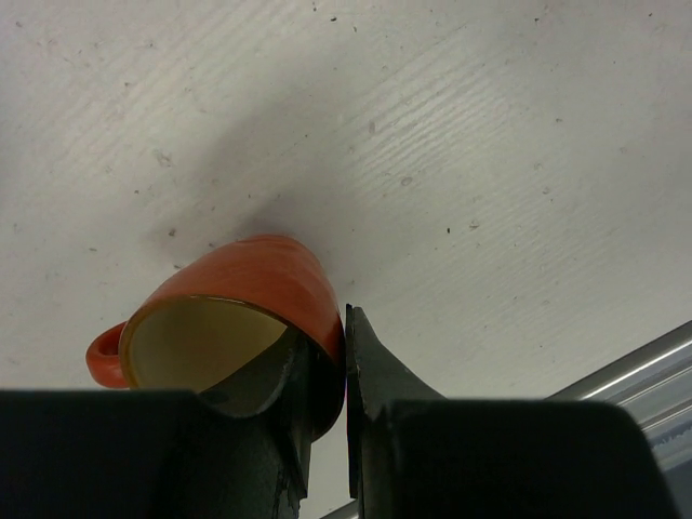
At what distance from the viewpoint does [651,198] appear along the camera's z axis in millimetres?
178

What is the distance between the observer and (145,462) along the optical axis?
35 mm

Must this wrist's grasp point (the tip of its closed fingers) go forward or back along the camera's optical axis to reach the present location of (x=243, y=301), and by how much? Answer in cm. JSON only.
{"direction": "back", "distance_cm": 4.0}

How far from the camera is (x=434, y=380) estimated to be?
0.216m

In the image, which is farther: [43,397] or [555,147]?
[555,147]

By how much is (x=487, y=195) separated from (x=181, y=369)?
132 mm

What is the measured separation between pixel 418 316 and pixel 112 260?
0.134 meters

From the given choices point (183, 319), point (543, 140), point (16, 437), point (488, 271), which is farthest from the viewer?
point (488, 271)

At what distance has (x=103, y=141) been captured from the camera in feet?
0.491

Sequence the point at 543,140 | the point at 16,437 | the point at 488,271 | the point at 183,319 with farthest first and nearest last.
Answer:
the point at 488,271
the point at 543,140
the point at 183,319
the point at 16,437

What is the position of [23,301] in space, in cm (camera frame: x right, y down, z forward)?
(-13.9, 1.6, 17.6)

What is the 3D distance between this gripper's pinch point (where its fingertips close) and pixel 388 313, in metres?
0.052

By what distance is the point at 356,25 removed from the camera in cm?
14.0

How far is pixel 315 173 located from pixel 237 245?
4.3 centimetres

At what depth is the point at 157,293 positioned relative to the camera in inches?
4.54

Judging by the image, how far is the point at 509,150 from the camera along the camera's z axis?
6.44 inches

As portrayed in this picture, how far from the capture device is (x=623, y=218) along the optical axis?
18.1 centimetres

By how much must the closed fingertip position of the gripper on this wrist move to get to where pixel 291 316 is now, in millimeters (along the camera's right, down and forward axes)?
(-8, -10, -35)

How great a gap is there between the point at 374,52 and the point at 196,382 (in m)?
0.127

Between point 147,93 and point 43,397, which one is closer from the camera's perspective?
point 43,397

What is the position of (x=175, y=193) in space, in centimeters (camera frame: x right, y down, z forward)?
(-6.8, -2.7, 16.0)

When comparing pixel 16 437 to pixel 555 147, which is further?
pixel 555 147

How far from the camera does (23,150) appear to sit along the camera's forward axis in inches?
5.87

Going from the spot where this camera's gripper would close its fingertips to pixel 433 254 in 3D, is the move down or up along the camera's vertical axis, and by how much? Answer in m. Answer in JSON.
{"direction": "up", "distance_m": 0.028}

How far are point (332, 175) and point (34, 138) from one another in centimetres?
10.7

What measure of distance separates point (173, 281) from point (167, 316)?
1.8cm

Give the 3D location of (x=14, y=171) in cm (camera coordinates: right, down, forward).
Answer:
(-12.3, -3.3, 15.2)
